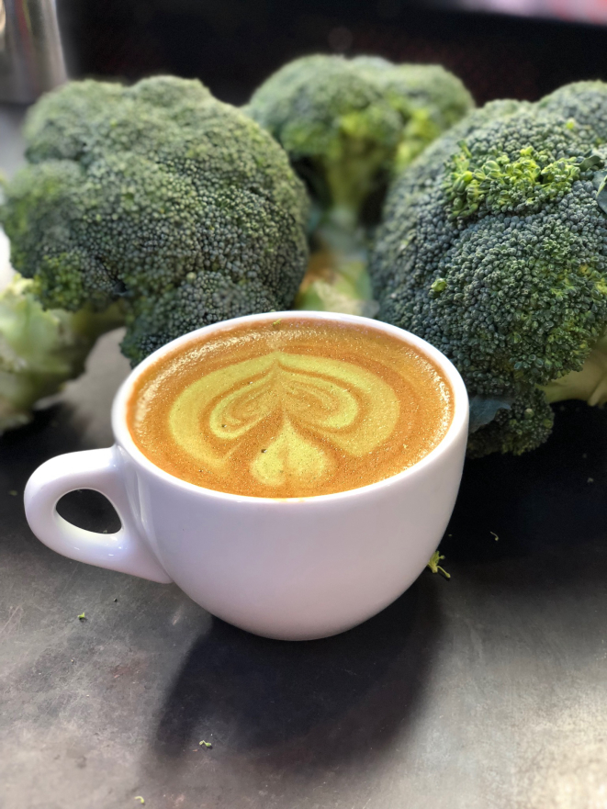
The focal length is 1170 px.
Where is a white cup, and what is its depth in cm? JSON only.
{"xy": [260, 533], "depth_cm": 29.3}
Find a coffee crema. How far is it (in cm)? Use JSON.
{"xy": [289, 408], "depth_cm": 33.3}
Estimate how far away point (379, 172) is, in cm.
49.8
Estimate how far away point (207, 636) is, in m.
0.340
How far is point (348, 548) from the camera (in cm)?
29.7
